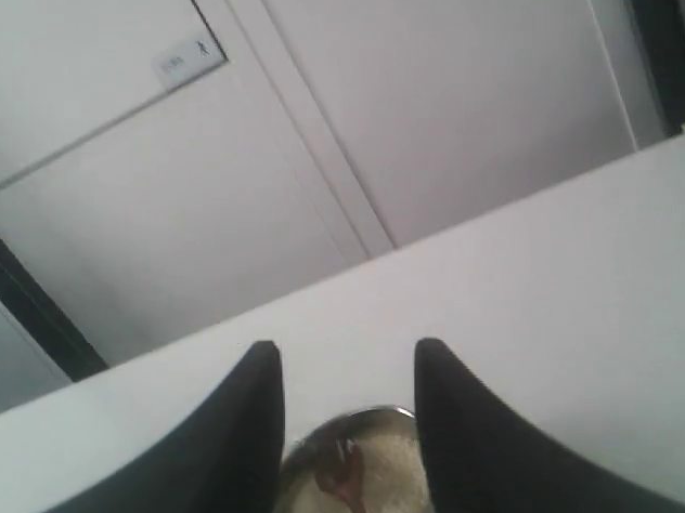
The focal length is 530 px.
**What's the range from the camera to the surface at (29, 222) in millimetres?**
1164

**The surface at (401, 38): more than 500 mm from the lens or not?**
yes

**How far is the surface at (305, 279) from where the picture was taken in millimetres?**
1181

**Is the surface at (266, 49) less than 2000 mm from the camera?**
yes

